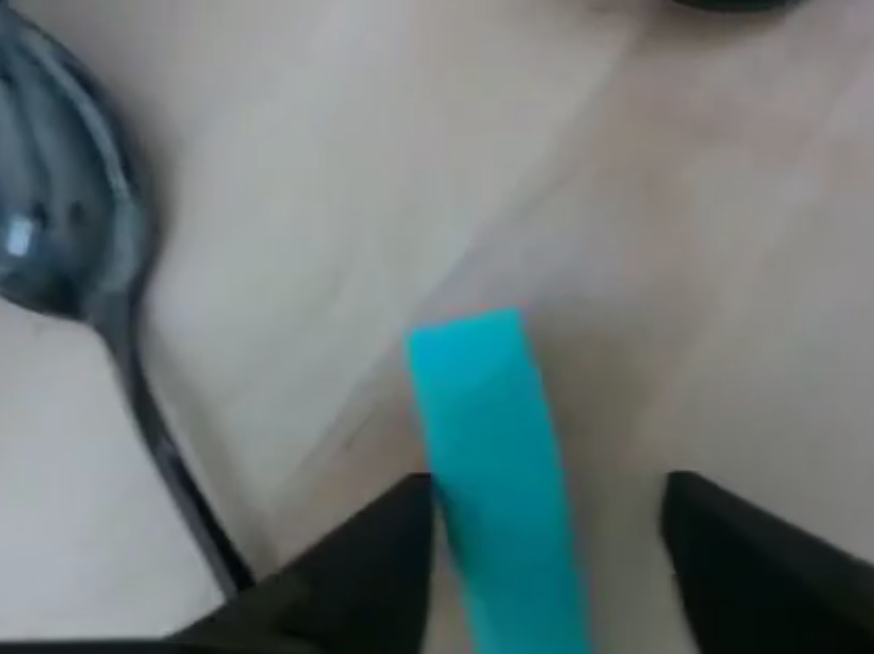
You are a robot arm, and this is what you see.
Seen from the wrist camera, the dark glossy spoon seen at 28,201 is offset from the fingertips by 7 cm left.
